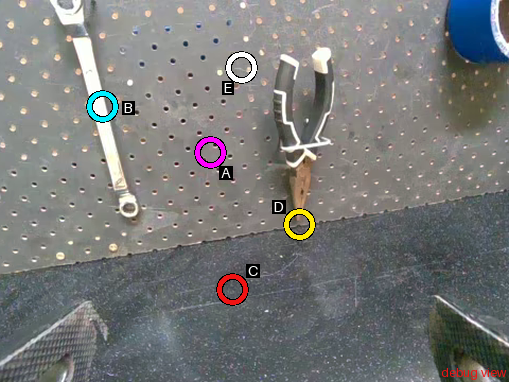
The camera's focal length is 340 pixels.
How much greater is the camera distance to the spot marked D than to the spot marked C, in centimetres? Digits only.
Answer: 7.4
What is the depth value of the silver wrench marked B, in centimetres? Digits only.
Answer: 28.9
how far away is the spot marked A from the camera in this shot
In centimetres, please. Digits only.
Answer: 33.0
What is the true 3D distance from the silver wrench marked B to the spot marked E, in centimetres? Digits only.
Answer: 12.3
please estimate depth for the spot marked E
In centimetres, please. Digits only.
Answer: 30.2
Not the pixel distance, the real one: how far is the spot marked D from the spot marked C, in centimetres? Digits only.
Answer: 11.3
